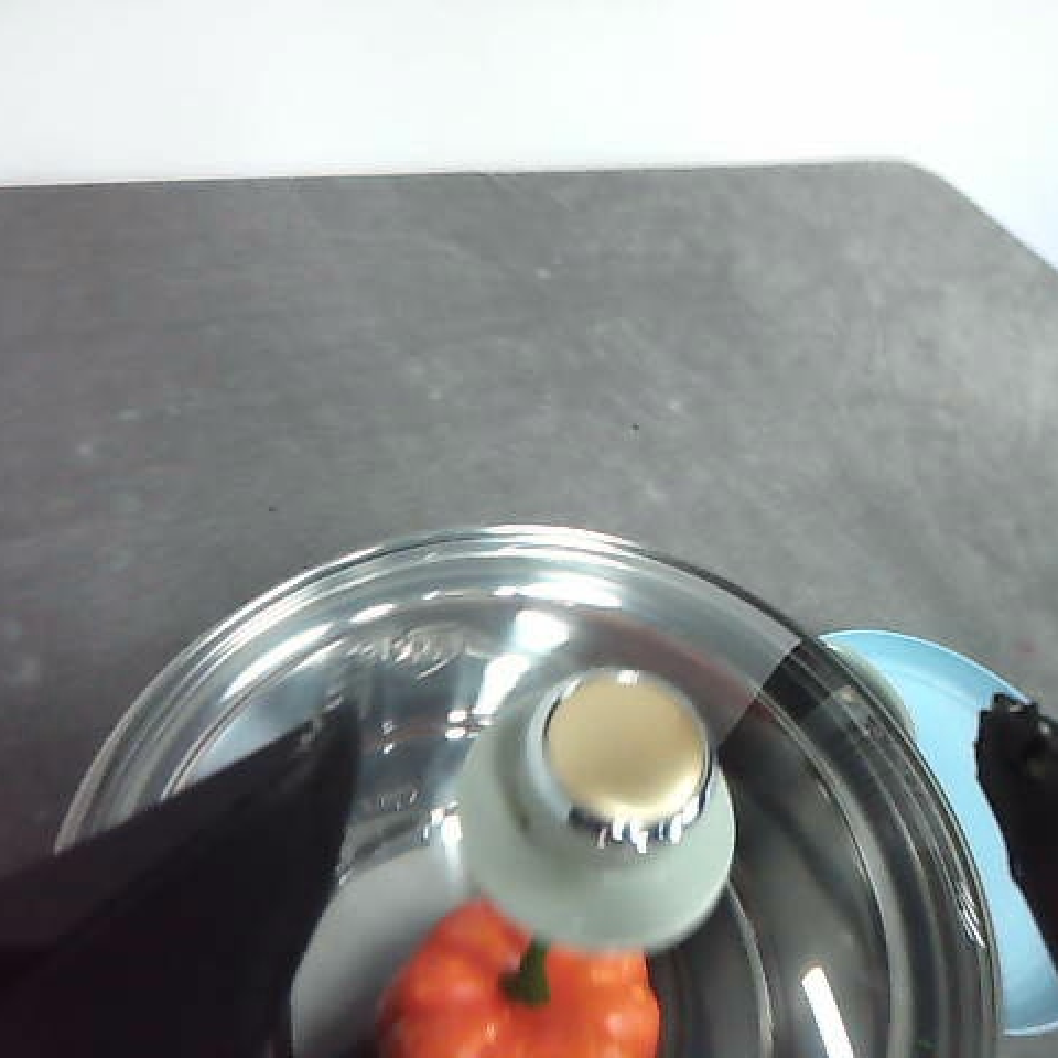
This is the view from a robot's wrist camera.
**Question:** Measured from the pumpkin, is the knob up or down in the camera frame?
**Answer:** Up.

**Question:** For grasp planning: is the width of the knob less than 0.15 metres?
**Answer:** Yes.

